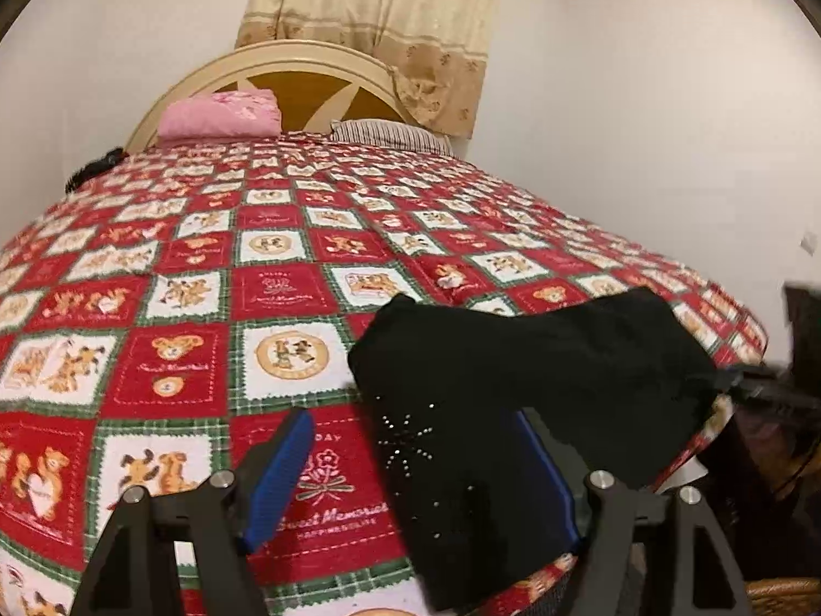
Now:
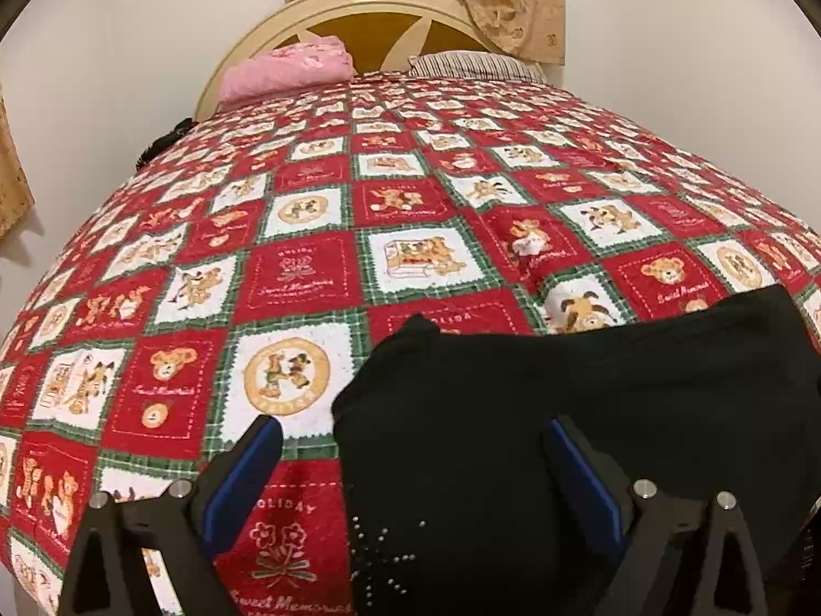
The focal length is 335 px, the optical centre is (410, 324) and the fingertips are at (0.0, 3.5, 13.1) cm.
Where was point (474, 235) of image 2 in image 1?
[410, 273]
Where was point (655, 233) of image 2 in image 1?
[543, 273]
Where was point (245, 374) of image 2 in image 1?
[257, 353]
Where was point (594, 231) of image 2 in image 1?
[497, 272]
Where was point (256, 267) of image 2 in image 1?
[241, 282]
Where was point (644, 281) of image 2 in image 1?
[536, 301]
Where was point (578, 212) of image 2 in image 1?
[484, 260]
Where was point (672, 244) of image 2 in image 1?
[556, 278]
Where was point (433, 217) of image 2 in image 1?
[377, 260]
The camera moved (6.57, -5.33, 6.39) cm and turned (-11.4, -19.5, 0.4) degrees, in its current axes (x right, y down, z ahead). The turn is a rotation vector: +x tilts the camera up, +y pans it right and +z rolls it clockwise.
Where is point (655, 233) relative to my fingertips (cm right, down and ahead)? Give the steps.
Same point in image 1: (543, 273)
Lens distortion: too large to triangulate
Estimated depth ≈ 21.8 cm
Right of the camera ≈ 20.5 cm
Down from the camera ≈ -7.6 cm
From the fingertips = (right, down, depth) - fingertips = (20.5, -7.6, 21.8) - (0.0, 3.5, 13.1) = (20.5, -11.1, 8.7) cm
Between the fingers? no
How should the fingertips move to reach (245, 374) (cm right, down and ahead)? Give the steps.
Same point in image 1: (257, 353)
Lens distortion: large, but it mostly cancels out here
Corrected for the turn = (257, 353) rotated by (11.4, 19.5, -0.4) degrees = (380, 286)
Shift in x = 380 - 245 = 135 px
Pixels from centre = 380 - 410 = -30 px
Depth = (focal length · move right - pixels from centre · move ahead) / shift = (335 · 6.57 - (-30) · 6.39) / 135 = (2200.95 - (-191.7)) / 135 = 2392.65 / 135 = 17.7 cm
Right of the camera ≈ -9.7 cm
Down from the camera ≈ 2.9 cm
From the fingertips = (right, down, depth) - fingertips = (-9.7, 2.9, 17.7) - (0.0, 3.5, 13.1) = (-9.7, -0.6, 4.6) cm
Between the fingers? no
